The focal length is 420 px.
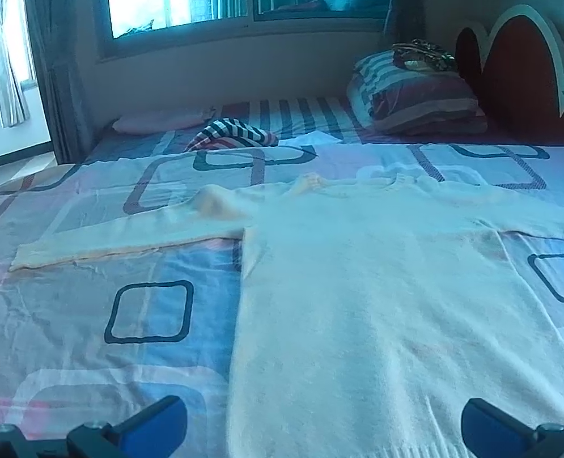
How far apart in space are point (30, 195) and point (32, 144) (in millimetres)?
3430

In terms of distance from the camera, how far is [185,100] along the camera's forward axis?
7.359ft

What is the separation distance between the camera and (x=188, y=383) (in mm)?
386

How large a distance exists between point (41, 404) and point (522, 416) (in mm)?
477

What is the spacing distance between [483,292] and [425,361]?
143 millimetres

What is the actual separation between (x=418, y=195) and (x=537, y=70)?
3.969 feet

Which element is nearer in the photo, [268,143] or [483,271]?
[483,271]

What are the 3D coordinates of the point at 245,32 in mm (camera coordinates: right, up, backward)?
(-214, 1068, -2115)

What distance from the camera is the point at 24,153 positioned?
3.539 metres

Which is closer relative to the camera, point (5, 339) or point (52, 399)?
point (52, 399)

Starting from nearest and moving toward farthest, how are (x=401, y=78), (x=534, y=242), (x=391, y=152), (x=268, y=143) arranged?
(x=534, y=242) < (x=391, y=152) < (x=268, y=143) < (x=401, y=78)

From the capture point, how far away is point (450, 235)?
22.60 inches

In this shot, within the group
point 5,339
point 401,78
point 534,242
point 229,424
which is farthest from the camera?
point 401,78

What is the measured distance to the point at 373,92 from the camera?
1.772 m

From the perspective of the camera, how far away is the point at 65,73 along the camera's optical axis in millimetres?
2009

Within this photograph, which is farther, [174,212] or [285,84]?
[285,84]

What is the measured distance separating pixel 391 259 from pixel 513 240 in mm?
209

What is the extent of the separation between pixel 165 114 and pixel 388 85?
1112mm

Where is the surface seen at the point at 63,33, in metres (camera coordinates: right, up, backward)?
(-1.200, 1.114, -1.921)

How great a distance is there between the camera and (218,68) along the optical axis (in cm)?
218.2

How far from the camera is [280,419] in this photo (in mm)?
340

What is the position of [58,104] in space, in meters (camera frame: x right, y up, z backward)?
(-1.254, 0.742, -2.071)

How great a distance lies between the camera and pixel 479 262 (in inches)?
20.38
